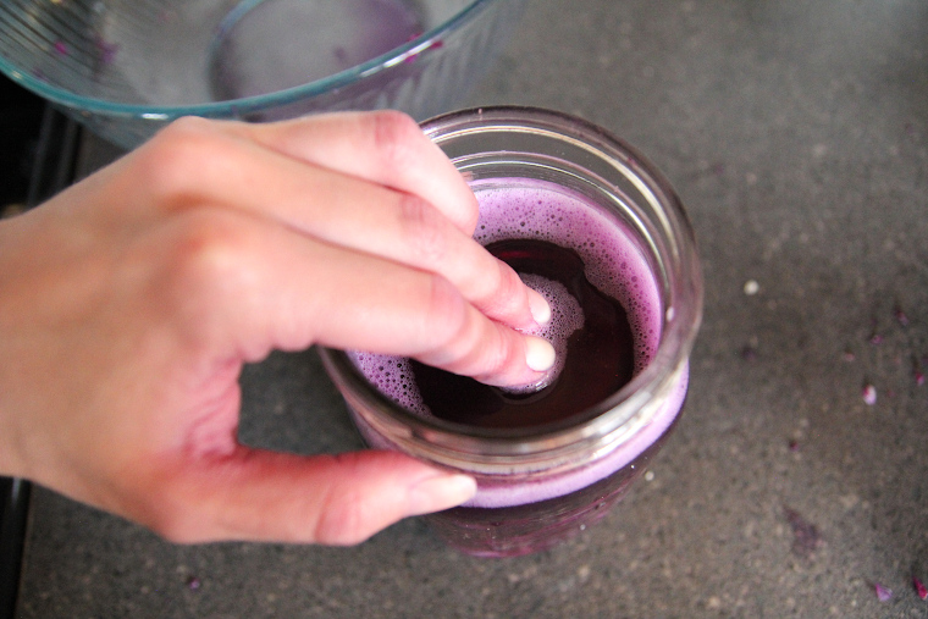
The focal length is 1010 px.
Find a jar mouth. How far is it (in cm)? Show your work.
Pixel: (657, 238)
Endpoints: (503, 462), (602, 132)
Size in pixels = √((602 - 503)² + (462 - 132)²) = 345 px
Physical size ≈ 7.8 cm
Depth = focal length · physical size / size in pixels = 1010 · 7.8 / 345 = 22.8 cm
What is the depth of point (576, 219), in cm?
26.5
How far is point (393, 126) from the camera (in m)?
0.204
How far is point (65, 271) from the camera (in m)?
0.198
